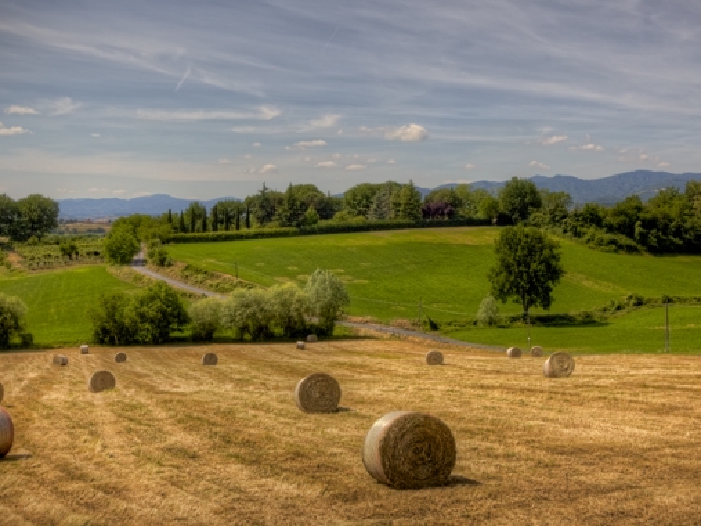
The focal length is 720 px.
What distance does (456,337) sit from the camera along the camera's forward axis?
57910 millimetres

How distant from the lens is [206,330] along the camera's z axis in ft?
179

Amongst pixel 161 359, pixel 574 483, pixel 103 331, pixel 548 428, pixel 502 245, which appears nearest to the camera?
pixel 574 483

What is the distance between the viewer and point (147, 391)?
28454 mm

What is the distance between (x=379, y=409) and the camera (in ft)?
71.7

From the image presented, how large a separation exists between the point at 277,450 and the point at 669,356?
25676mm

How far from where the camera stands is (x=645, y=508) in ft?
38.9

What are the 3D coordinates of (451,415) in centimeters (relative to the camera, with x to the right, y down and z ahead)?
(281, 425, 1995)

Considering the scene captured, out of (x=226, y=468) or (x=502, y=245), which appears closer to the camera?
(x=226, y=468)

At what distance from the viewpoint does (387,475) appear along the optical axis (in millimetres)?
13312

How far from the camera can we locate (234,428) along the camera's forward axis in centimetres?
1918

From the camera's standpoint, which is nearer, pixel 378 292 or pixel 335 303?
pixel 335 303

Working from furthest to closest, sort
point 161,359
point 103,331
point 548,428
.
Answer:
point 103,331, point 161,359, point 548,428

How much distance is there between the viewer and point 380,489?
13.4 metres

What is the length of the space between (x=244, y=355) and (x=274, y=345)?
280 inches

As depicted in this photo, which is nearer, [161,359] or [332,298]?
[161,359]

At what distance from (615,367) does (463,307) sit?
40.2 meters

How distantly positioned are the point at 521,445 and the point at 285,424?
6.54 m

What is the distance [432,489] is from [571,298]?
66.7m

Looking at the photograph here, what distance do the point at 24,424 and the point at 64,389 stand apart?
9376mm

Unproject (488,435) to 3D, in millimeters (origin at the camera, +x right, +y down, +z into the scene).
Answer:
(3374, 4201, 17479)

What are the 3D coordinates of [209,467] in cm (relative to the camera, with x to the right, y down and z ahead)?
(-297, 431, 1534)

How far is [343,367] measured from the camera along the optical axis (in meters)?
35.9
